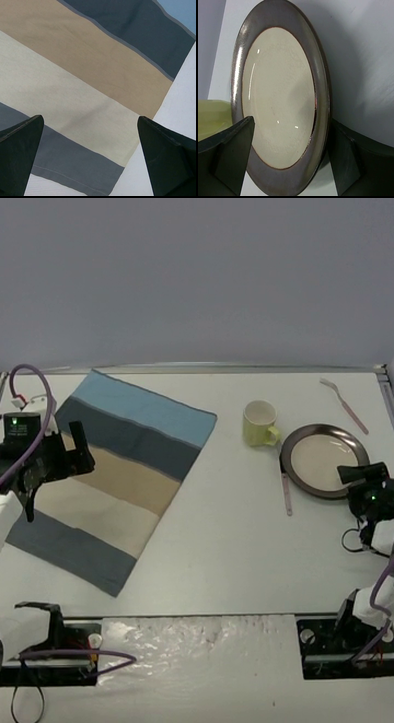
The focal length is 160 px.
### What is the distance between the spot at (278, 61) and the spot at (356, 157), measured point to point? (in millimeters) Reply in plain English.
Approximately 150mm.

### What is the distance between the mug seen at (199, 120) and the spot at (289, 175), measured point to point? (in millimeters) Reply in plain English.
Approximately 203mm.

### What is the distance between the spot at (293, 55) and the spot at (302, 124), measured point to point? (in millimeters) Reply in plain English.
Approximately 75mm.

### What is the distance between the spot at (313, 48) and the spot at (324, 79), measured point to point? (in millimeters) Reply in plain English.
Approximately 27mm.

